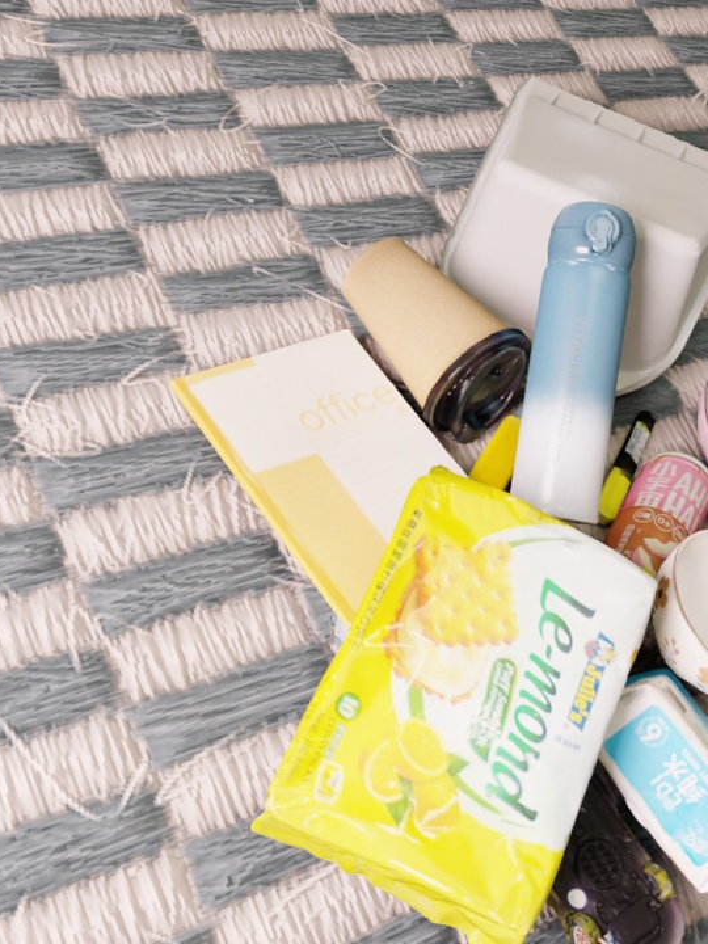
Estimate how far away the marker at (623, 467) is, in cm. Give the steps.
Edges: (650, 413), (599, 521)
Actual span across the view ~ 9.0 cm
Apparent span = sqrt((650 - 599)**2 + (521 - 413)**2) = 119 px
Focal length ~ 1200 px
Distance = focal length * actual span / apparent span = 1200 * 9.0 / 119 = 90.8 cm
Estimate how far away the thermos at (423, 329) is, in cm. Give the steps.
Edges: (344, 275), (515, 406)
Actual span across the view ~ 15.3 cm
Apparent span = sqrt((515 - 344)**2 + (406 - 275)**2) = 215 px
Distance = focal length * actual span / apparent span = 1200 * 15.3 / 215 = 85.4 cm
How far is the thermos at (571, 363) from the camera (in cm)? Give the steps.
Edges: (599, 202), (554, 518)
Actual span across the view ~ 22.1 cm
Apparent span = sqrt((599 - 554)**2 + (518 - 202)**2) = 319 px
Distance = focal length * actual span / apparent span = 1200 * 22.1 / 319 = 83.1 cm
